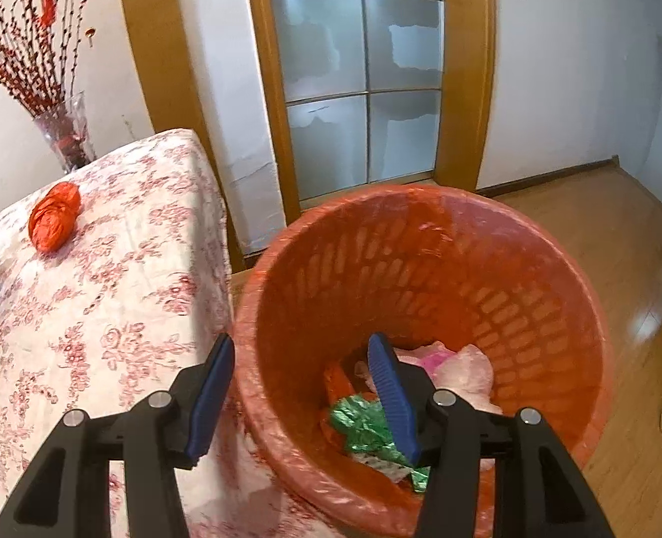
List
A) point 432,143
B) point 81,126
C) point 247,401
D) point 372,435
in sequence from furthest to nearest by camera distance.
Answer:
point 432,143 > point 81,126 > point 372,435 > point 247,401

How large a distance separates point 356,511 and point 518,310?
255 millimetres

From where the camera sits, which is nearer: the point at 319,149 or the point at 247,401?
the point at 247,401

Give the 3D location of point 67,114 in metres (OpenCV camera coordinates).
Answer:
(-0.545, -0.329, 0.403)

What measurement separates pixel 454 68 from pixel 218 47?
1.134 meters

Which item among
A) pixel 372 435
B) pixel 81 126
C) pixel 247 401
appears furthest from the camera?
pixel 81 126

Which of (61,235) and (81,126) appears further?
(81,126)

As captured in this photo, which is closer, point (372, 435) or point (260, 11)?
point (372, 435)

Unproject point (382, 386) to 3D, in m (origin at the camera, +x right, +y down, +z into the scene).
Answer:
(0.018, 0.041, 0.101)

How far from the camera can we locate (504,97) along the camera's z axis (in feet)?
3.916

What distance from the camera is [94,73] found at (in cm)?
54.6

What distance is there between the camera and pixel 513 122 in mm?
1324

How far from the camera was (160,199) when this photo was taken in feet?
0.945

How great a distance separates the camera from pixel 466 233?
289 millimetres

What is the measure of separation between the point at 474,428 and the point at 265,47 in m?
0.987

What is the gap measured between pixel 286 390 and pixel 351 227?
6.16 inches

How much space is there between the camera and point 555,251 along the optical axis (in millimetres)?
218

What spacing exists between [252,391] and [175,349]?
0.054 m

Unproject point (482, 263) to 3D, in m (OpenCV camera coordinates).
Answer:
(0.160, -0.005, 0.296)

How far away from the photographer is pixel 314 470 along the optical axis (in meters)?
0.124

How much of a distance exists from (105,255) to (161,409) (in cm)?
23.2

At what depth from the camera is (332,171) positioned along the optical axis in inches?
59.02

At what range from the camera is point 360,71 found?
118.3 cm
